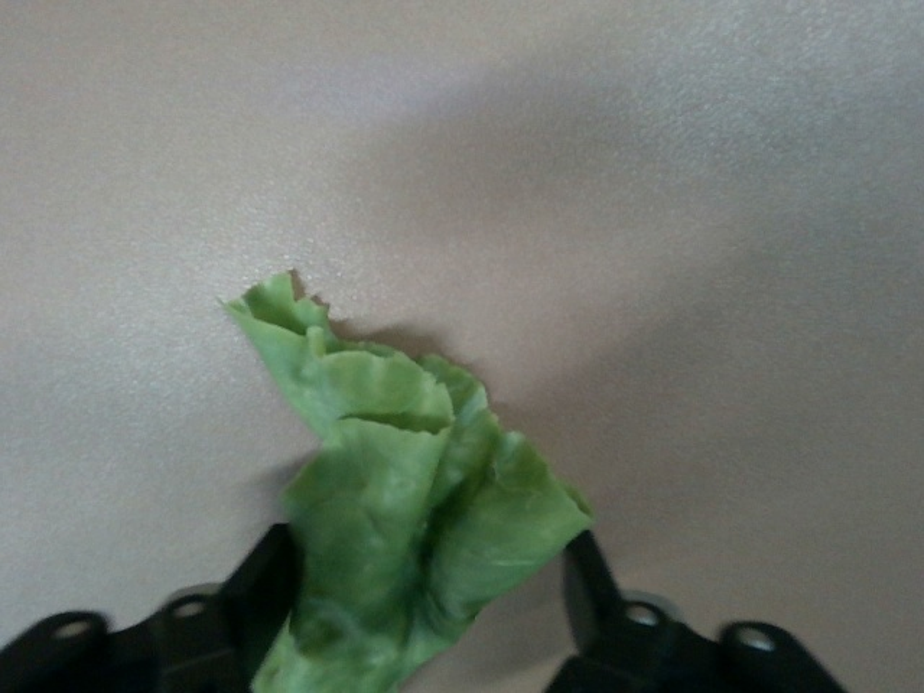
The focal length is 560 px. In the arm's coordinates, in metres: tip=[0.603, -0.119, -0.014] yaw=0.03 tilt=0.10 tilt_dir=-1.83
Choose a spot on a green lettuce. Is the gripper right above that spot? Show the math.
Green lettuce: at (425, 508)
Where the gripper would land: (431, 564)
Gap right in the image ≈ 0.002 m
Gap up in the image ≈ 0.030 m
Image right, in the arm's axes = (cos(yaw), sin(yaw)) = (cos(0.03), sin(0.03)) = (1.000, 0.030)
Image up, in the arm's axes = (-sin(yaw), cos(yaw)) = (-0.030, 1.000)
Move = gap right × image right + gap up × image up = 0.002 × (1.000, 0.030) + 0.030 × (-0.030, 1.000) = (0.001, 0.030) m
Target = tip + move = (0.603, -0.119) + (0.001, 0.030) = (0.604, -0.089) m
Length of the move = √(0.001² + 0.030²) = 0.030 m
Lined up (within 0.02 m)? 0.030 ≥ 0.02, so no
